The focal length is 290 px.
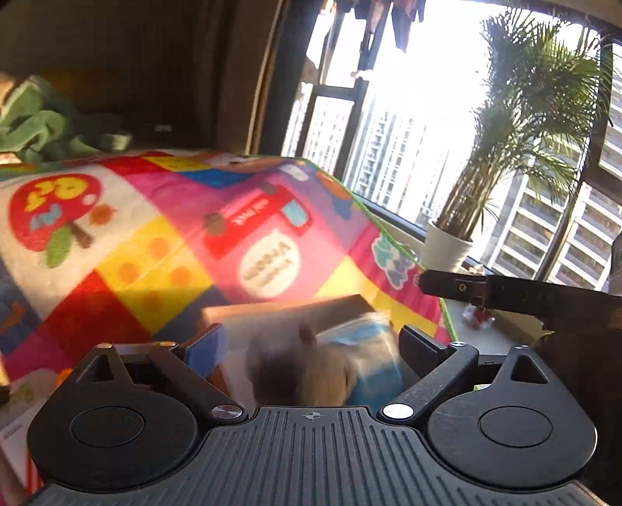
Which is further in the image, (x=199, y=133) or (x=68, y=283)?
(x=199, y=133)

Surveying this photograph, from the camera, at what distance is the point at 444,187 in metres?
2.140

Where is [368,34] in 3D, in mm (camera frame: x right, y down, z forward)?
(541, -2065, 2107)

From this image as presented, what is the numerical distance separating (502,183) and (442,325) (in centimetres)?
165.7

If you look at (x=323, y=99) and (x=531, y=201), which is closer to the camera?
(x=531, y=201)

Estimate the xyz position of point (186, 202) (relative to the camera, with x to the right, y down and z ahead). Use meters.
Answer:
(-0.147, -0.063, 0.318)

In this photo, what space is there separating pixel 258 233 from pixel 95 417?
1.044 ft

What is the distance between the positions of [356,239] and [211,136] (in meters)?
0.451

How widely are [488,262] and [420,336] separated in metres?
2.161

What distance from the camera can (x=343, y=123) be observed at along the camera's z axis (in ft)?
8.867

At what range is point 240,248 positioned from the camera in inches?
13.41

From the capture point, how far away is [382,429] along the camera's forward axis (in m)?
0.054

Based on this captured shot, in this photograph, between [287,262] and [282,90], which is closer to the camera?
[287,262]

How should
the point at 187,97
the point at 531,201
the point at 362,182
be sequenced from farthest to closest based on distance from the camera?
the point at 362,182 > the point at 531,201 > the point at 187,97

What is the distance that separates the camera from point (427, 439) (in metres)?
0.050

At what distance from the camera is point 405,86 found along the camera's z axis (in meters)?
2.101

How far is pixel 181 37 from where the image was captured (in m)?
0.637

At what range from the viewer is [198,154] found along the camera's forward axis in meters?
0.544

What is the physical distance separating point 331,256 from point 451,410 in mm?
373

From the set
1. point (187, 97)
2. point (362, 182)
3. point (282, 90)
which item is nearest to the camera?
point (187, 97)

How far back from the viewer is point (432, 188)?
2.240 meters

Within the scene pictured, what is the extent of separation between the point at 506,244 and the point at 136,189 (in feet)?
7.011

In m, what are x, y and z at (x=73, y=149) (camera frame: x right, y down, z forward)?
(-0.551, -0.247, 0.474)
